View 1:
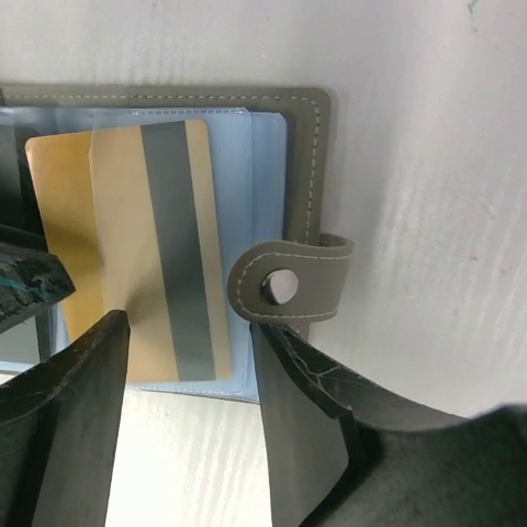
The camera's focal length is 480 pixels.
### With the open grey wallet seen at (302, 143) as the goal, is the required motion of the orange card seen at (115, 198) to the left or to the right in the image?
Right.

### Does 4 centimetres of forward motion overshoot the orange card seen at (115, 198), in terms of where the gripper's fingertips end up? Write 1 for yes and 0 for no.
1

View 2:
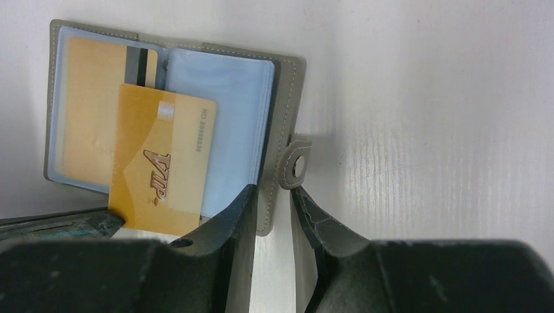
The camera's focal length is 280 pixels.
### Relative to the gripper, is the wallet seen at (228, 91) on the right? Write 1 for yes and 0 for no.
0

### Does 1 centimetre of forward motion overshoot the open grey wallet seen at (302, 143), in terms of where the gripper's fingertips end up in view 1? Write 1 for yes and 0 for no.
0

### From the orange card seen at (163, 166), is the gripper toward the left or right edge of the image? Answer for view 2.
Right.

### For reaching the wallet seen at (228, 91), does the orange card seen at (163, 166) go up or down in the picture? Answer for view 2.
Up.

